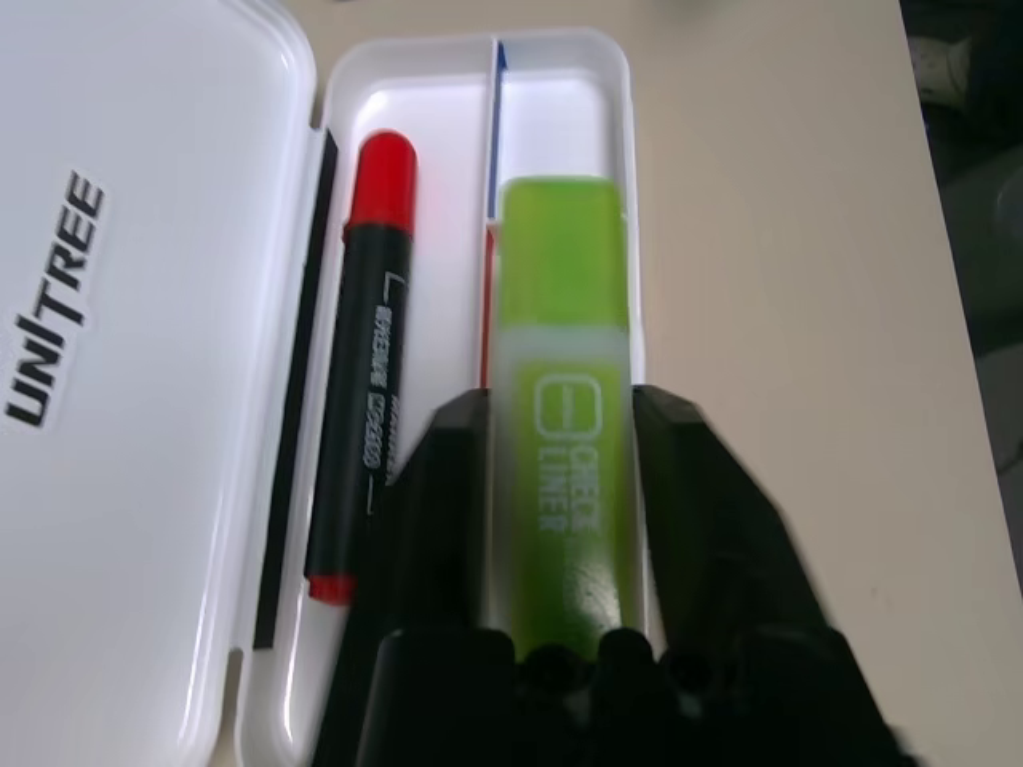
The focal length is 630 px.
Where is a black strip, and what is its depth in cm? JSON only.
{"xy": [317, 232], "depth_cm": 17.6}
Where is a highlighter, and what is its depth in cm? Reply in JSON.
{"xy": [563, 504], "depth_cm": 10.5}
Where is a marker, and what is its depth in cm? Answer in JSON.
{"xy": [360, 414], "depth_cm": 15.1}
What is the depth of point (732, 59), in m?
0.19
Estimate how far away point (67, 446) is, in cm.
12.5
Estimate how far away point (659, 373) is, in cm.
16.3
